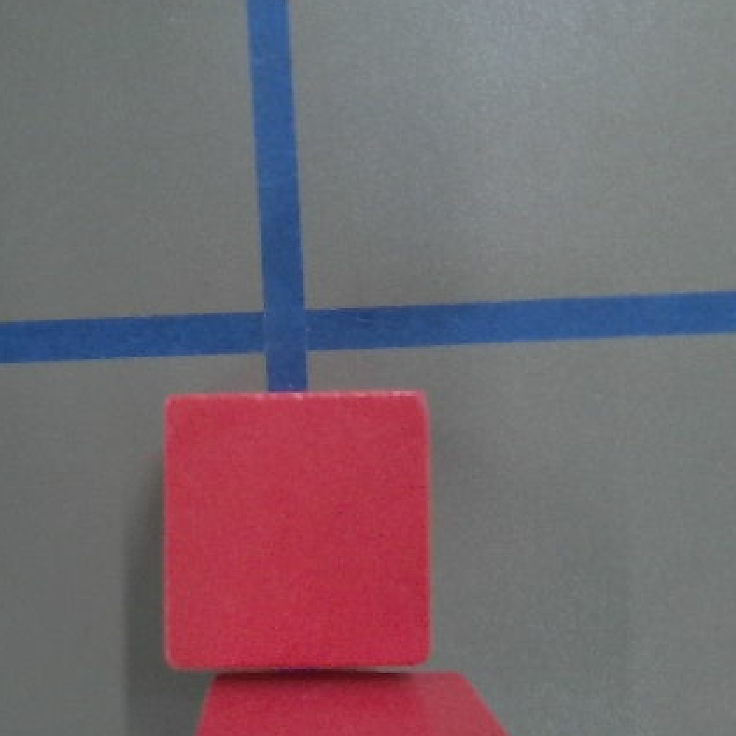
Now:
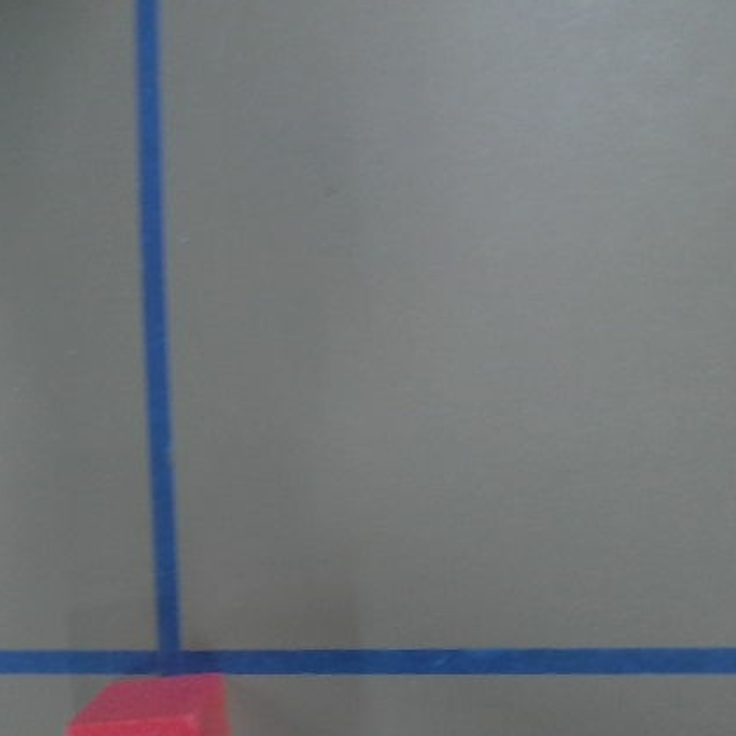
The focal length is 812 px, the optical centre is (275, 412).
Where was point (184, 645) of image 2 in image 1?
[307, 304]
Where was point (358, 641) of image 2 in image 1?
[598, 291]
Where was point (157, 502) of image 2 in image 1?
[258, 66]
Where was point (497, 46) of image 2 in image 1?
out of view
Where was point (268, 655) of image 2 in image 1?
[446, 320]
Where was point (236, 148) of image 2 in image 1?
out of view
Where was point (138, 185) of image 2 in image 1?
out of view
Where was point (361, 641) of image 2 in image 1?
[603, 291]
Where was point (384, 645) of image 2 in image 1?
[641, 296]
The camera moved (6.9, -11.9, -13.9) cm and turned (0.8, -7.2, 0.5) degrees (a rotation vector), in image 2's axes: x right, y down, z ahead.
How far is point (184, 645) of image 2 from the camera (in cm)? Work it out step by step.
Same point in image 1: (307, 304)
Lens distortion: small
Corrected for the turn = (307, 304) rotated by (-0.8, 7.2, -0.5) degrees = (409, 313)
Disparity in y = 313 - 645 = -332 px
Pixels from centre = 313 - 412 = -99 px
Depth = (focal length · move down - pixels from centre · move ahead) / disparity = (812 · (-11.9) - (-99) · (-13.9)) / (-332) = (-9662.8 - 1376.1) / (-332) = -11038.9 / (-332) = 33.2 cm
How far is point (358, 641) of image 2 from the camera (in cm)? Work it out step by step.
Same point in image 1: (598, 291)
Lens distortion: small
Corrected for the turn = (598, 291) rotated by (-0.8, 7.2, -0.5) degrees = (721, 292)
Disparity in x = 721 - 358 = 363 px
Pixels from centre = 721 - 275 = 446 px
Depth = (focal length · move right - pixels from centre · move ahead) / disparity = (812 · 6.9 - 446 · (-13.9)) / 363 = (5602.8 - (-6199.4)) / 363 = 11802.2 / 363 = 32.5 cm
